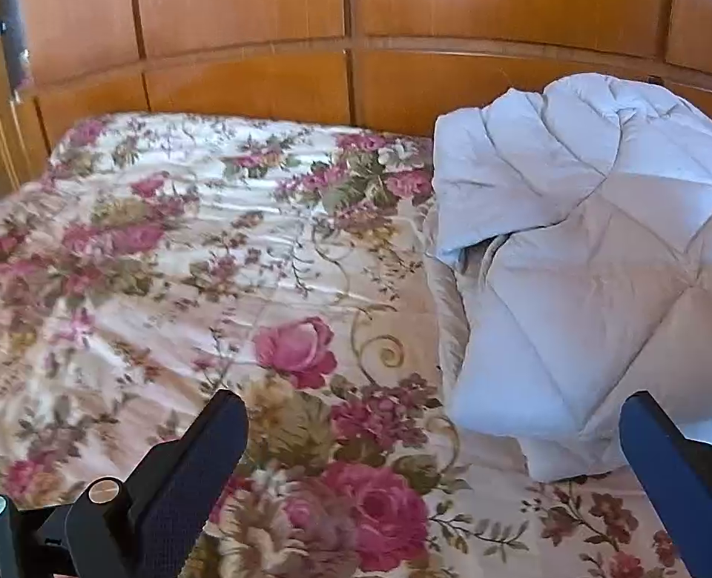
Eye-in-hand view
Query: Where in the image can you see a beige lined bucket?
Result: There isn't a beige lined bucket in this view.
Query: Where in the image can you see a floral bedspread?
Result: (176, 294)
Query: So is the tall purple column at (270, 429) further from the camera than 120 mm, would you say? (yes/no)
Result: I don't see a tall purple column.
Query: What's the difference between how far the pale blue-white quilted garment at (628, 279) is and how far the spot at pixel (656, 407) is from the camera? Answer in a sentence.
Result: The extra depth of the pale blue-white quilted garment at (628, 279) over the spot at pixel (656, 407) is 96 mm.
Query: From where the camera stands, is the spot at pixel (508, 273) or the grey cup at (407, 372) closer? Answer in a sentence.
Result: There isn't a grey cup in this view.
